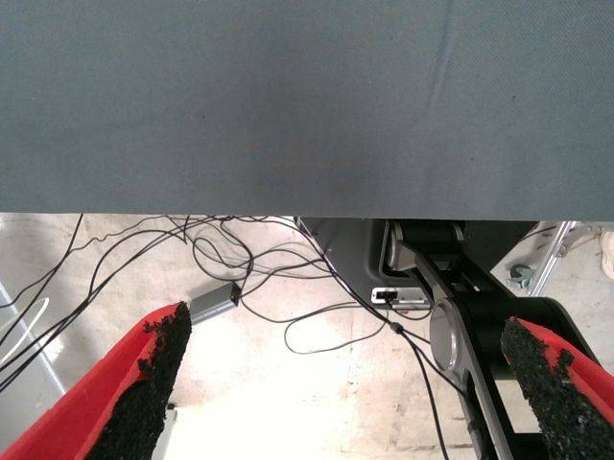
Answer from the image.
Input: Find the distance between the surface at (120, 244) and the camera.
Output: Around 1.306 metres.
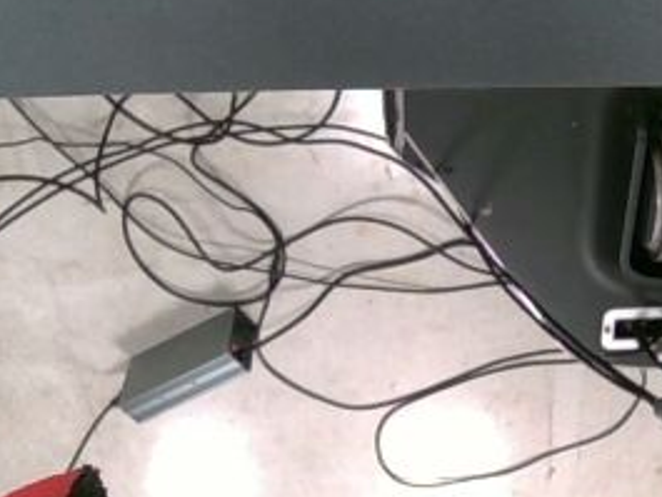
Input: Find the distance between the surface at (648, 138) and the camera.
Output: Around 0.847 metres.
